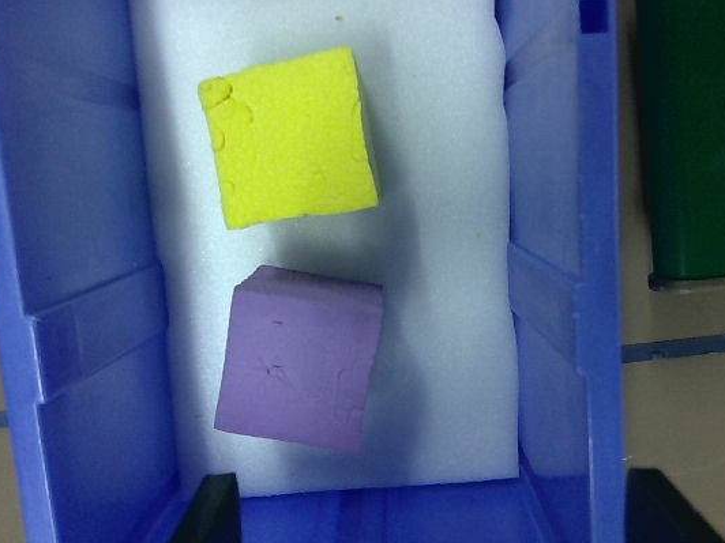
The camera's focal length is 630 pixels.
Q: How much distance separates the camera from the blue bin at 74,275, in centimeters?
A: 23.0 centimeters
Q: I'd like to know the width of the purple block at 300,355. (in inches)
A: 2.2 inches
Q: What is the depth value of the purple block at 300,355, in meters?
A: 0.245 meters
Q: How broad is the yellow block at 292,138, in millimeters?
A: 55 millimeters
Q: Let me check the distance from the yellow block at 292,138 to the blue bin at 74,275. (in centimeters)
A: 9.4 centimeters
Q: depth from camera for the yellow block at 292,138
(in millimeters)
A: 229 millimeters
